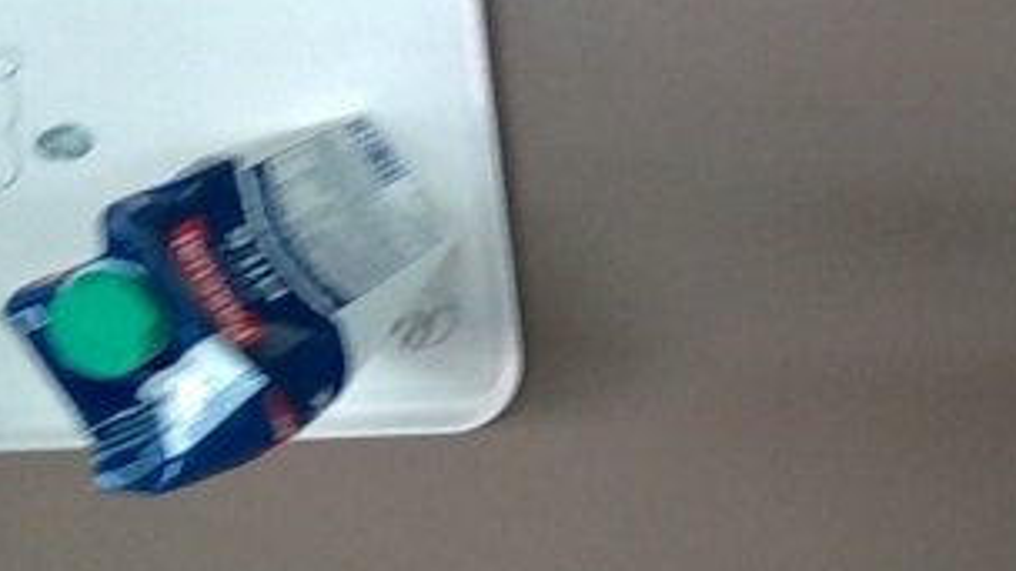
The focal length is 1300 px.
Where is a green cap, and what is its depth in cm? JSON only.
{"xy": [108, 322], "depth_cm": 38.3}
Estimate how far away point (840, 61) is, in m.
0.534
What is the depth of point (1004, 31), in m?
0.523
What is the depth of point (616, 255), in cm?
56.3
